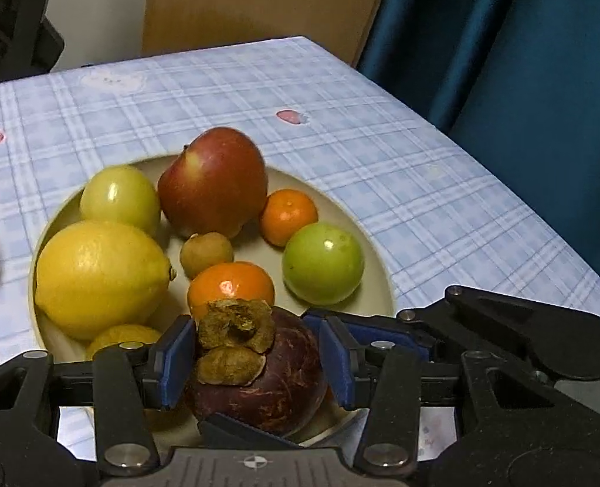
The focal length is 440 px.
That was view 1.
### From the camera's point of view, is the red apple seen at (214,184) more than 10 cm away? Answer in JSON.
{"value": true}

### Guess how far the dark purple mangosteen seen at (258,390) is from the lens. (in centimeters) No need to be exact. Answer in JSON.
{"value_cm": 13}

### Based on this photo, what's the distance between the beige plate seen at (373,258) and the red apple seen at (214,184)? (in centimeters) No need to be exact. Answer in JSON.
{"value_cm": 10}

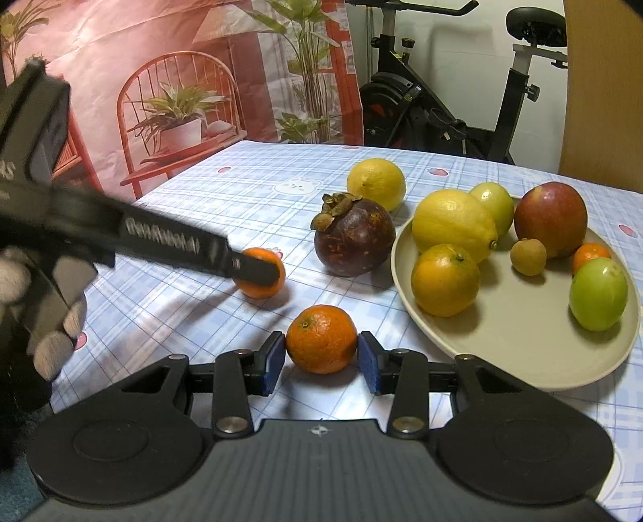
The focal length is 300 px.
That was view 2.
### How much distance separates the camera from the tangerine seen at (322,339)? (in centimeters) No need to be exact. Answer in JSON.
{"value_cm": 13}

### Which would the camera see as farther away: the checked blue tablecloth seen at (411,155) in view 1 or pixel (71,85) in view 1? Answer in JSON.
{"value": "checked blue tablecloth seen at (411,155) in view 1"}

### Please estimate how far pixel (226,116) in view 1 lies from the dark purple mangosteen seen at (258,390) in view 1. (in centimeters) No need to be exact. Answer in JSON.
{"value_cm": 28}

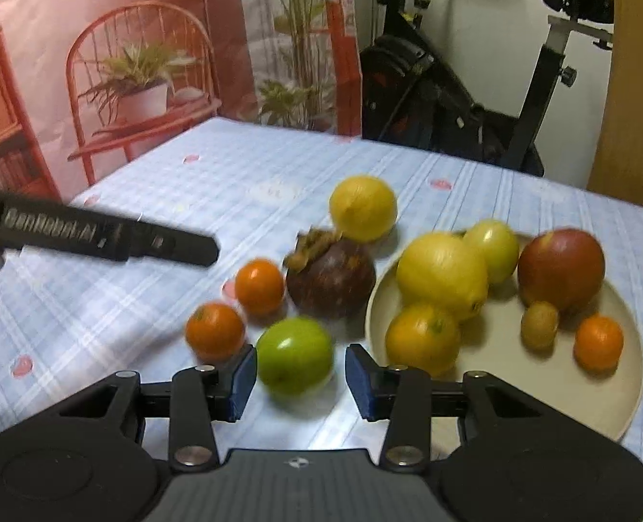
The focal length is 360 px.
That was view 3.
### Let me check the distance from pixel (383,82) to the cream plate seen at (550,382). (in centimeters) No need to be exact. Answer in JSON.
{"value_cm": 122}

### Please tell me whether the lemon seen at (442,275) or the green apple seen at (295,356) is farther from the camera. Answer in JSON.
{"value": "lemon"}

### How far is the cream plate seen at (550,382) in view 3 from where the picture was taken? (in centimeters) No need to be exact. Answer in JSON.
{"value_cm": 18}

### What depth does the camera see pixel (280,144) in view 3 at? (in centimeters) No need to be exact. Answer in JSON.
{"value_cm": 50}

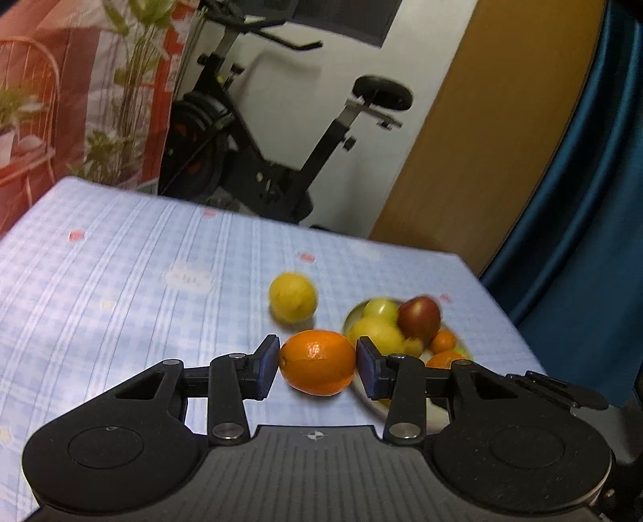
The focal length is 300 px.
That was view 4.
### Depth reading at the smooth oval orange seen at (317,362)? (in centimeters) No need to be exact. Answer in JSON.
{"value_cm": 13}

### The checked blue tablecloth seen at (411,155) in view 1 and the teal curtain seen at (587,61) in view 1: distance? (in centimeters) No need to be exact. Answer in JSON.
{"value_cm": 23}

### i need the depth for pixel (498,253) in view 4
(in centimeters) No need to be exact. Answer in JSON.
{"value_cm": 66}

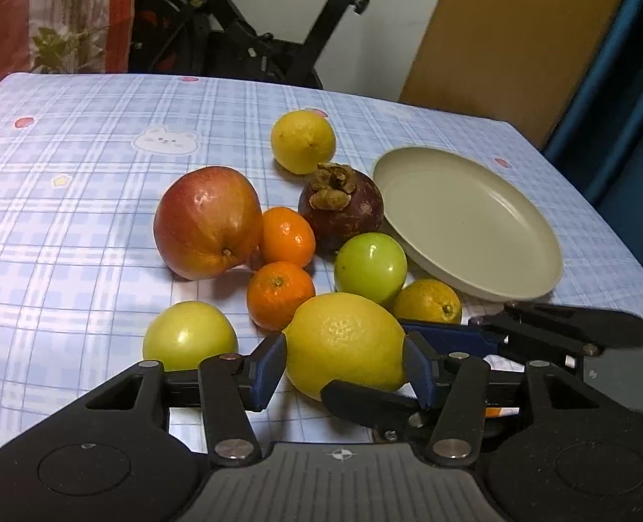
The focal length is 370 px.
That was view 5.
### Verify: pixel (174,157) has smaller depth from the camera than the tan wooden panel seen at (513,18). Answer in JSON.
{"value": true}

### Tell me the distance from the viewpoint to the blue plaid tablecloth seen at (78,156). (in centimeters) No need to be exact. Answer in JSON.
{"value_cm": 27}

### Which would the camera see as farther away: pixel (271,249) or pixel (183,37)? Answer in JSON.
{"value": "pixel (183,37)"}

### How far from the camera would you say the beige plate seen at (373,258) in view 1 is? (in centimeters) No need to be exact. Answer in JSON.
{"value_cm": 26}

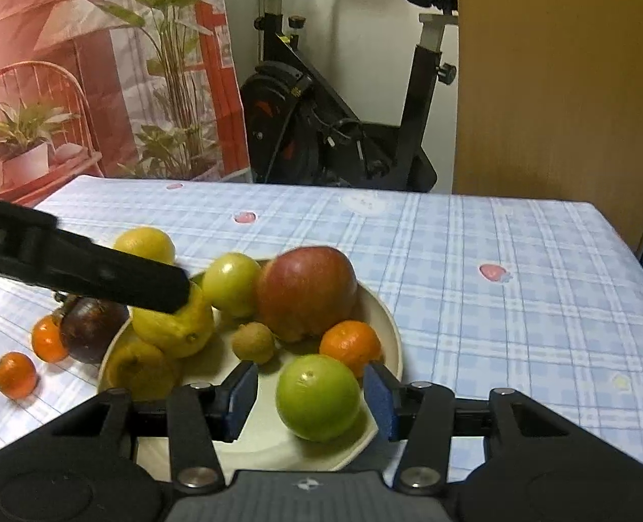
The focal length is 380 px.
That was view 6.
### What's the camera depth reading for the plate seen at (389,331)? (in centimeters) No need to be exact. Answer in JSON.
{"value_cm": 23}

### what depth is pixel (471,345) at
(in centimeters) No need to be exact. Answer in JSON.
{"value_cm": 24}

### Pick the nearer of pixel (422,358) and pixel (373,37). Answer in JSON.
{"value": "pixel (422,358)"}

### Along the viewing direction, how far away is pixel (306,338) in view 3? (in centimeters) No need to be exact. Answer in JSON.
{"value_cm": 15}

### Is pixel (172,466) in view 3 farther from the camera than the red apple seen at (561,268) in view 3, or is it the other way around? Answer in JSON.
{"value": "red apple seen at (561,268) in view 3"}

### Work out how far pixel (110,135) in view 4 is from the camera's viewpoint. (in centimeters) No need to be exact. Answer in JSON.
{"value_cm": 73}

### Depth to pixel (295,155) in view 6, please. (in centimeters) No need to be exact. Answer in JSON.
{"value_cm": 129}

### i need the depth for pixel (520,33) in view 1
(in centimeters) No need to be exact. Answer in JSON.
{"value_cm": 41}

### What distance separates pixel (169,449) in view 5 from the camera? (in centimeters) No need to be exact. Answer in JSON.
{"value_cm": 6}

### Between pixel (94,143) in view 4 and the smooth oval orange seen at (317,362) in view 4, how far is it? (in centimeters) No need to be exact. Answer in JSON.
{"value_cm": 100}

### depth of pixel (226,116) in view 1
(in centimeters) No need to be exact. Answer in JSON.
{"value_cm": 36}

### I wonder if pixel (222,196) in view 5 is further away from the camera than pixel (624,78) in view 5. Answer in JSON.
{"value": false}

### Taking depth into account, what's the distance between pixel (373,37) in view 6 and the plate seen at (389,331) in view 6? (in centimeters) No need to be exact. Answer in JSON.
{"value_cm": 124}

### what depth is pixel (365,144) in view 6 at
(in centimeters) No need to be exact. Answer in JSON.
{"value_cm": 103}

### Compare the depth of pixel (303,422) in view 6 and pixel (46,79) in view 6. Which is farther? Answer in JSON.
{"value": "pixel (46,79) in view 6"}

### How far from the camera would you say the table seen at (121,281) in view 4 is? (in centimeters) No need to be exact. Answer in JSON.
{"value_cm": 30}

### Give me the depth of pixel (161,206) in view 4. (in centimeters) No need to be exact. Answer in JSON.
{"value_cm": 44}

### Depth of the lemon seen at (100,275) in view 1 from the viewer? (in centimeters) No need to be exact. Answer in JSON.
{"value_cm": 17}

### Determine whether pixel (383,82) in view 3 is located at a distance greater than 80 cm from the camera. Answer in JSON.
{"value": true}

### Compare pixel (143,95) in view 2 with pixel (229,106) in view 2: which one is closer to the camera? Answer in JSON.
{"value": "pixel (143,95) in view 2"}

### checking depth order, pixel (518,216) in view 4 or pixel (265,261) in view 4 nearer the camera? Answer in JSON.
{"value": "pixel (265,261) in view 4"}

